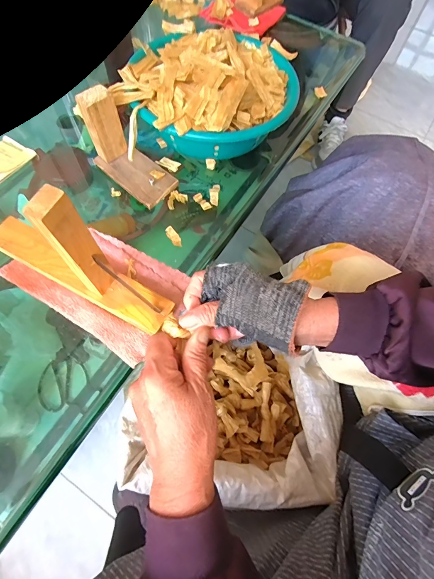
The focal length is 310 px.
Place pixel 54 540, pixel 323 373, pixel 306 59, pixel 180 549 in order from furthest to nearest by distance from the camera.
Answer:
1. pixel 306 59
2. pixel 54 540
3. pixel 323 373
4. pixel 180 549

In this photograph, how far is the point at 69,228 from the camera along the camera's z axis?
26.9 cm

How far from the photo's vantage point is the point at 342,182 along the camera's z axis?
25.86 inches

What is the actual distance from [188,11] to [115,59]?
273mm

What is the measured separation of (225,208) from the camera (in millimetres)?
874

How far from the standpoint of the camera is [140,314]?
0.371m

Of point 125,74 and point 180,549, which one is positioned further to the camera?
point 125,74

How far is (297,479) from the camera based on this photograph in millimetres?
375

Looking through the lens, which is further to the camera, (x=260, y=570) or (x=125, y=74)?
(x=125, y=74)

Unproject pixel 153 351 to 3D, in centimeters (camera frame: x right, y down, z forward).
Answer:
(-5.2, 5.1, 25.5)

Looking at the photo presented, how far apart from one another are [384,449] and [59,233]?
1.251 ft

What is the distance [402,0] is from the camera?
78.4 centimetres

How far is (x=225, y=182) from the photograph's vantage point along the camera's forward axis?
914 mm

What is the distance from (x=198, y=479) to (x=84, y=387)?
48.7 cm

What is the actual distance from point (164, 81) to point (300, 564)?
0.592m

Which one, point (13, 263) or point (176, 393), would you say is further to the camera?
point (13, 263)

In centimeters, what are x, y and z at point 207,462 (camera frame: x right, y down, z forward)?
(-0.7, 13.1, 23.4)

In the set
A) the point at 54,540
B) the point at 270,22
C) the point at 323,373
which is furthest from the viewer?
the point at 270,22

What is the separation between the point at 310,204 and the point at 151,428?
1.988 feet

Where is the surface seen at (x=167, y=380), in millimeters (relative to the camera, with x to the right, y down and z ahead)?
(-39, 70, 238)

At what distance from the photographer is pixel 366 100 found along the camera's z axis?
1421mm

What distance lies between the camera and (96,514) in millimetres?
667

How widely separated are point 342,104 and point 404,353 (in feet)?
3.577
